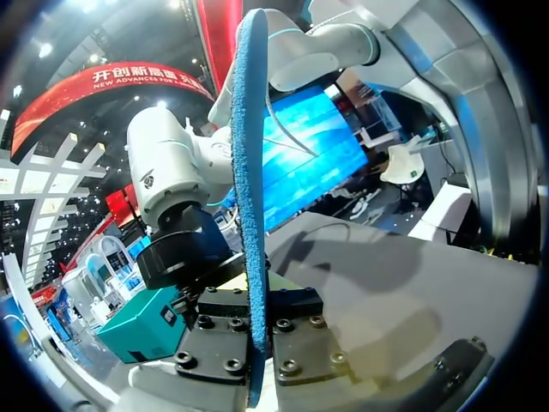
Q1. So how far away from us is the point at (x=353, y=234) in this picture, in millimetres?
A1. about 443 mm

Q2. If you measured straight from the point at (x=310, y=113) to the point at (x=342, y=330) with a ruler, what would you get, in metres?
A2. about 2.609 m

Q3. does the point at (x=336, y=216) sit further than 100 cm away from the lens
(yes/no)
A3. yes

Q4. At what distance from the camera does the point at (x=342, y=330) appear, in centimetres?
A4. about 20.3 cm

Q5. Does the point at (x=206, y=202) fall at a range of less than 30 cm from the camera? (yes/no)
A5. yes

